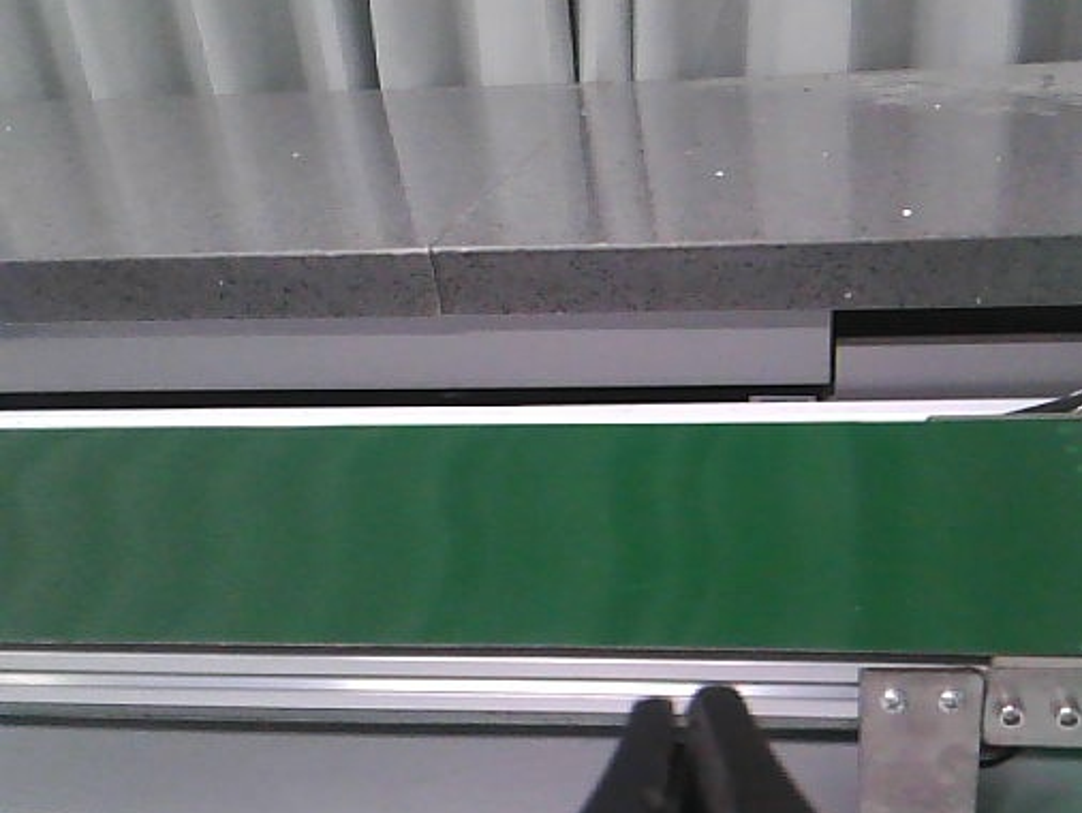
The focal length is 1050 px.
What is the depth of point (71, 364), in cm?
65.1
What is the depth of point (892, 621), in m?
0.31
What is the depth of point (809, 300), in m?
0.58
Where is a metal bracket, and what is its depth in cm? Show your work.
Pixel: (920, 713)
Endpoints: (860, 760), (978, 760)
Size in pixels = 978 - 860 = 118 px
Real size ≈ 3.3 cm
Depth = focal length × real size / size in pixels = 1050 × 3.3 / 118 = 29.4 cm
